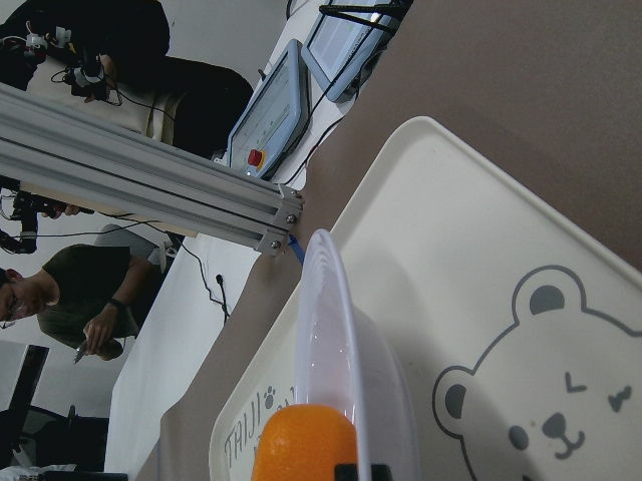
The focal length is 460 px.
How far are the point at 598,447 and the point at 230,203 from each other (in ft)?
1.073

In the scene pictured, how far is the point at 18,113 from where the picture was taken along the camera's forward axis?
0.333m

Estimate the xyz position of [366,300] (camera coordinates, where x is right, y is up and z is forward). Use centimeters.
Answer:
(3.2, -4.3, 32.6)

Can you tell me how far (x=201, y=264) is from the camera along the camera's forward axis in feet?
3.364

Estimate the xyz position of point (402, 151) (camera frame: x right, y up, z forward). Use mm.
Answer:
(59, 63, 337)

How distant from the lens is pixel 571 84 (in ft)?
0.773

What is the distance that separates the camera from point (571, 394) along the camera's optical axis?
7.56 inches

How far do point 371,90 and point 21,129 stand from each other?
0.278 metres

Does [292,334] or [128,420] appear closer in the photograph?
[292,334]

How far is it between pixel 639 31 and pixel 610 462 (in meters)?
0.188

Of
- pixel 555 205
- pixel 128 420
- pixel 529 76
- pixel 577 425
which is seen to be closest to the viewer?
pixel 577 425

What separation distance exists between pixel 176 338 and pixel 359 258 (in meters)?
0.816

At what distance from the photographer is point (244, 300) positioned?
498 mm

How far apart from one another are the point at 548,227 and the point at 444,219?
7.0cm

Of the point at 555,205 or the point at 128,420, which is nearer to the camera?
the point at 555,205

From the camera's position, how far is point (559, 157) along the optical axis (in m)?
0.230

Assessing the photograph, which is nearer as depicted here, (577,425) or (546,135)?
(577,425)

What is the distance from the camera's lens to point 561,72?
24.3 cm

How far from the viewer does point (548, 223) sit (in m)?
0.224

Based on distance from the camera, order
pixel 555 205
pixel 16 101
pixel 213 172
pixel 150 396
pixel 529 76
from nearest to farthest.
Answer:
pixel 555 205 → pixel 529 76 → pixel 16 101 → pixel 213 172 → pixel 150 396

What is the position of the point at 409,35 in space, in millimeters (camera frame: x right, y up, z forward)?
(73, 167, 379)

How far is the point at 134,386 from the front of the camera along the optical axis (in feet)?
4.192

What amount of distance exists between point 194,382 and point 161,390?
551 mm
